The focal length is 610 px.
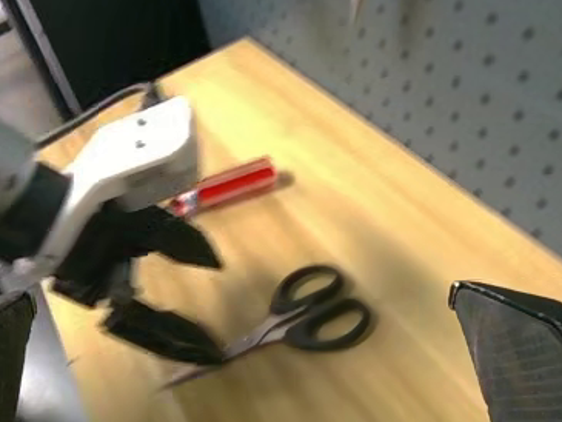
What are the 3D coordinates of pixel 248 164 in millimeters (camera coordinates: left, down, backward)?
(26, -36, -477)

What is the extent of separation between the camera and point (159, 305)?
0.407 metres

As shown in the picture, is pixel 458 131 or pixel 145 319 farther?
pixel 458 131

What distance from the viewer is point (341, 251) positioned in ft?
1.349

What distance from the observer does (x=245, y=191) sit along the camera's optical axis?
18.70 inches

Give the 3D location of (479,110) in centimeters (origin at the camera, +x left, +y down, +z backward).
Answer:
(-12.1, -6.1, -40.0)

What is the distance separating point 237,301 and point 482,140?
18.7cm

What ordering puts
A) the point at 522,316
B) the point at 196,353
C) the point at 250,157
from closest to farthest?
the point at 522,316
the point at 196,353
the point at 250,157

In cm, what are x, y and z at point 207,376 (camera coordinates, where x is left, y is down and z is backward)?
(4.4, 10.0, -35.9)

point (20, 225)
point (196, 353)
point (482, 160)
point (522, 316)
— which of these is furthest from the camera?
point (482, 160)

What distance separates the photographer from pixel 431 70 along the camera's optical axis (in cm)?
42.1

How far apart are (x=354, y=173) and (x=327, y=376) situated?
0.172 m

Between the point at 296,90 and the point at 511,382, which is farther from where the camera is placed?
the point at 296,90

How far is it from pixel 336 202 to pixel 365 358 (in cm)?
13.1

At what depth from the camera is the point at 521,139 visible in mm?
381

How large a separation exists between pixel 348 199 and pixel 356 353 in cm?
12.8

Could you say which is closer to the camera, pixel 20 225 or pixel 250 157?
pixel 20 225

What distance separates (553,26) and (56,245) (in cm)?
26.2

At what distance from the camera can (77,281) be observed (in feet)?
1.021

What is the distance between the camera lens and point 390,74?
467 millimetres

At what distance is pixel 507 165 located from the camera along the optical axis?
1.322 ft

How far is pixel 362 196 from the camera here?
444 millimetres

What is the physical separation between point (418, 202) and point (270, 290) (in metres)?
0.118
